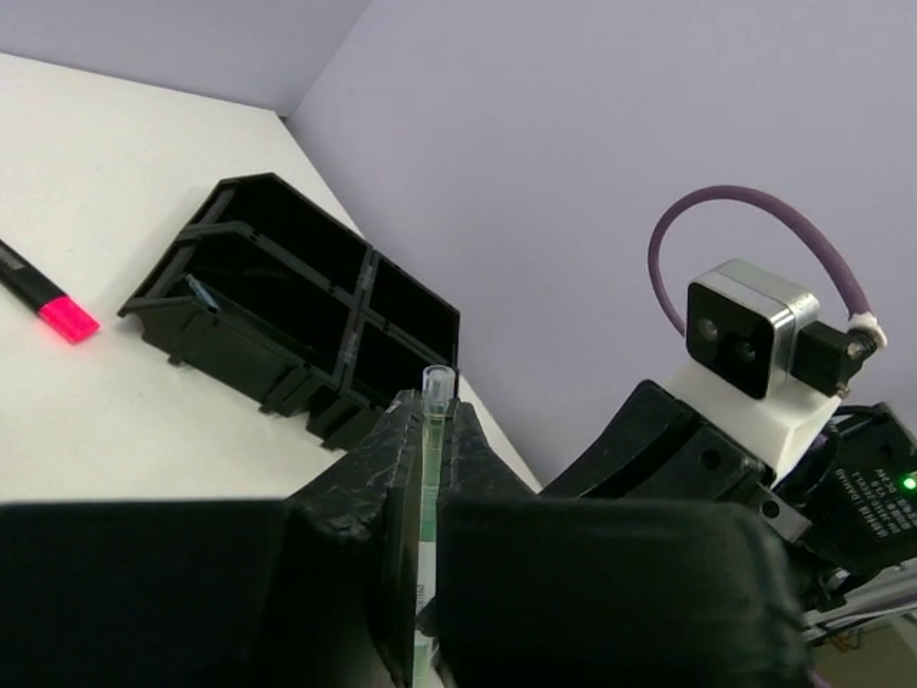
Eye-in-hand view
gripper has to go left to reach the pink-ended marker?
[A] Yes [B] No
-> A
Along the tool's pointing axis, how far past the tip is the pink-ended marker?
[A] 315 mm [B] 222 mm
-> B
